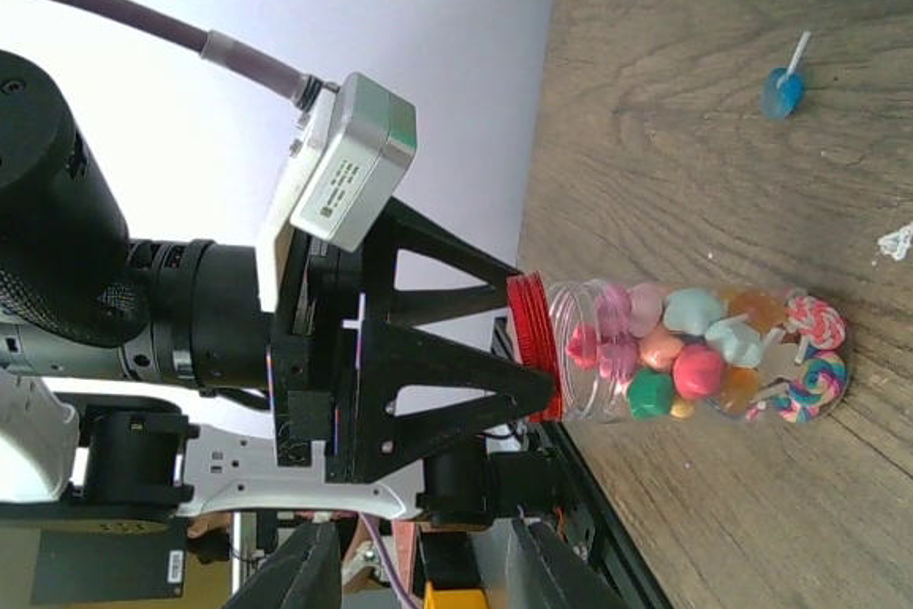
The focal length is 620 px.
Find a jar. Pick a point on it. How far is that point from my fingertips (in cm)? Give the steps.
Where the fingertips would meet: pixel (423, 556), depth ≈ 9.5 cm
Jar: pixel (646, 350), depth ≈ 25.5 cm
Forward = object depth - fingertip depth = 25.5 - 9.5 = 16.0 cm
Right of the fingertips ≈ 9.5 cm
Down from the fingertips ≈ -2.7 cm
Straight-line distance = √(forward² + right² + down²) = √(16.0² + 9.5² + (-2.7)²) = 18.8 cm
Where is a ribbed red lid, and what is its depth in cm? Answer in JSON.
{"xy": [527, 293], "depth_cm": 24.4}
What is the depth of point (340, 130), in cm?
16.9
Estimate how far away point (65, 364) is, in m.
0.227
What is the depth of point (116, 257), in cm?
20.1
